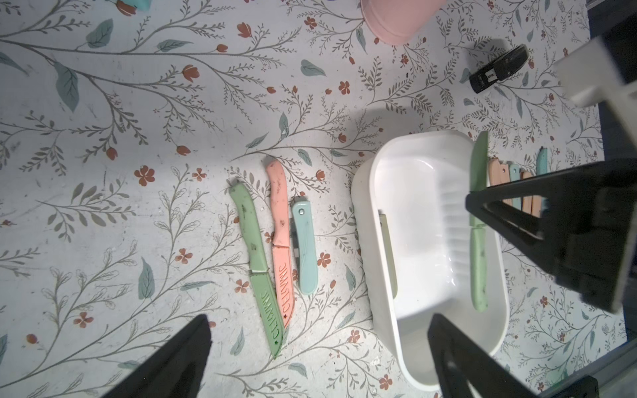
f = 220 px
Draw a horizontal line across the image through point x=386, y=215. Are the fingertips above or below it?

below

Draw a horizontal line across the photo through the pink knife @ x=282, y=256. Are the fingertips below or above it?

below

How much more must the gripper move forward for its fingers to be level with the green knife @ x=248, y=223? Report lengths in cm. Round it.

13cm

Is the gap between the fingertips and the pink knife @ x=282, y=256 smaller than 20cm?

yes

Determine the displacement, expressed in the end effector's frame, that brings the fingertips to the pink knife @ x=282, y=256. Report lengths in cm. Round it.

left: 4cm, down: 7cm, forward: 13cm

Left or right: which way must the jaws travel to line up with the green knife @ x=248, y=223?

left

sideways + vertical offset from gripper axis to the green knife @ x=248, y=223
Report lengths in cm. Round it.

left: 7cm, down: 3cm

